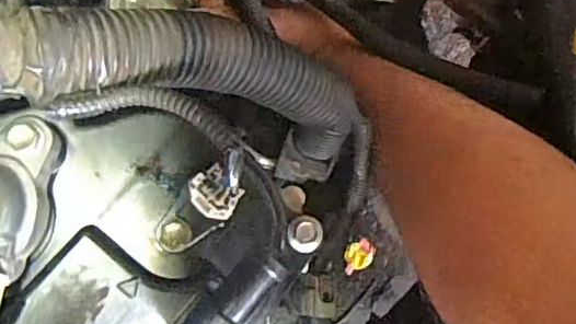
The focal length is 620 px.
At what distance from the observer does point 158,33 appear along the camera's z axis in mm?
224

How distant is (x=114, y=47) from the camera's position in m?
0.211

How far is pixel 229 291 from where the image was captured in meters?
0.244

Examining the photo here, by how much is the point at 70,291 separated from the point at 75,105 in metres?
0.070

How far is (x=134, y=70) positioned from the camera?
0.711 feet

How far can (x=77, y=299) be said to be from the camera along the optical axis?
0.230 meters

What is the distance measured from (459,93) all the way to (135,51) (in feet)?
0.659

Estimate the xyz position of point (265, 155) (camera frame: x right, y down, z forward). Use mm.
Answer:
(-13, -4, 355)

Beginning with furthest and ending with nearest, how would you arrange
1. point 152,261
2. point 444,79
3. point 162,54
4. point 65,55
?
point 444,79
point 152,261
point 162,54
point 65,55

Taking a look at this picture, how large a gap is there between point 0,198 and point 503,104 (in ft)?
0.870

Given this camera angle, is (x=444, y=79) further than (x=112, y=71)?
Yes

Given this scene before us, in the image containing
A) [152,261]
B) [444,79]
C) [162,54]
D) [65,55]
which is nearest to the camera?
[65,55]

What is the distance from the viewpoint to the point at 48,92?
0.665ft

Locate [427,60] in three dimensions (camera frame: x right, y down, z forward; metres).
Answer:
(0.082, -0.060, 0.364)

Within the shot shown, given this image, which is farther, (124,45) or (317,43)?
(317,43)

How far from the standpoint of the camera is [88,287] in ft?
0.759

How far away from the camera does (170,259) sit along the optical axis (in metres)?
0.248

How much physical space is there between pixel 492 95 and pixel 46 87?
24.8cm

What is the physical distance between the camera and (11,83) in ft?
0.641

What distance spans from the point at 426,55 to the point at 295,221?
147mm

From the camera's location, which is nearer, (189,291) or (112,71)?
(112,71)

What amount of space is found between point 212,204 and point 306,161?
137mm

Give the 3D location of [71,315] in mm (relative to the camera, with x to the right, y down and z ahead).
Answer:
(-80, 56, 229)
